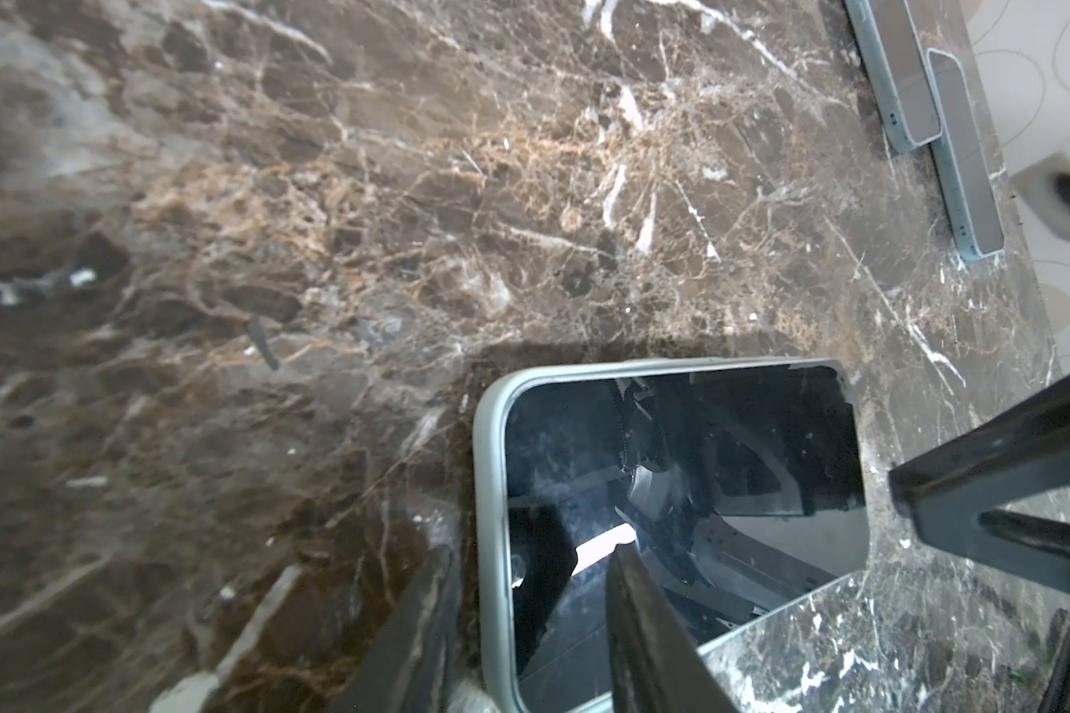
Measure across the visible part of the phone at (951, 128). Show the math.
Real span ≈ 14.8 cm
Endpoints: (932, 49), (984, 256)
Span in pixels = sqrt((984 - 932)^2 + (256 - 49)^2) = 213 px
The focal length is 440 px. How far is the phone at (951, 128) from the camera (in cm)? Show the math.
Depth = focal length * real span / span in pixels = 440 * 14.8 / 213 = 30.6 cm
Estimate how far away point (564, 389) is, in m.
0.106
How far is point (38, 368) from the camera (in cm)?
7.2
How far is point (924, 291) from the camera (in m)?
0.274
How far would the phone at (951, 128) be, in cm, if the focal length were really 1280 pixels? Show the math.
Depth = focal length * real span / span in pixels = 1280 * 14.8 / 213 = 88.9 cm
